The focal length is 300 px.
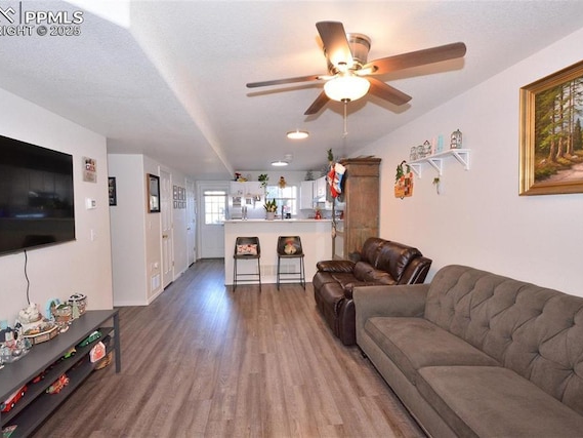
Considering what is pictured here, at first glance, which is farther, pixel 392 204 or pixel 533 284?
pixel 392 204

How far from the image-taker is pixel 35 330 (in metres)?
1.89

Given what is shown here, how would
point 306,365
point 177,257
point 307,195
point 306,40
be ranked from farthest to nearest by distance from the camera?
1. point 307,195
2. point 177,257
3. point 306,365
4. point 306,40

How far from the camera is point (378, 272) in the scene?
3326 mm

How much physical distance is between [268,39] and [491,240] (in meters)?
2.17

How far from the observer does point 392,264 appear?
3187 mm

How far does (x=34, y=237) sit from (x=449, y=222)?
343 cm

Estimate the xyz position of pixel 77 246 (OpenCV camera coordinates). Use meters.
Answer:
(-2.03, 0.26, 2.74)

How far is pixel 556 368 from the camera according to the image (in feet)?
4.92

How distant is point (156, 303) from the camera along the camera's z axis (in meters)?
4.27

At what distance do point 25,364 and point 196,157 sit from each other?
3.27 meters

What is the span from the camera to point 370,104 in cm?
294

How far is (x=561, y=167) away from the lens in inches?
71.7

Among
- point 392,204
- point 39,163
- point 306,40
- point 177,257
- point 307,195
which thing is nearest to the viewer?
point 306,40

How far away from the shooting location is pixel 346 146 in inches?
193

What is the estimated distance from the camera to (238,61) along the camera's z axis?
6.41 ft

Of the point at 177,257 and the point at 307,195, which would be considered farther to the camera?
the point at 307,195

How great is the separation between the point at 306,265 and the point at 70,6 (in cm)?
470

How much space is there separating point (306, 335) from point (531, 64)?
115 inches

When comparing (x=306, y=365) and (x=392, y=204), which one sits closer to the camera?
(x=306, y=365)

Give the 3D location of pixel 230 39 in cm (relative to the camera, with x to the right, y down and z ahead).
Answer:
(-36, -103, 170)

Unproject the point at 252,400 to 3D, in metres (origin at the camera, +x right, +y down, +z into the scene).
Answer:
(-0.28, 1.30, 2.11)

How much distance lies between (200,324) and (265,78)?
276cm
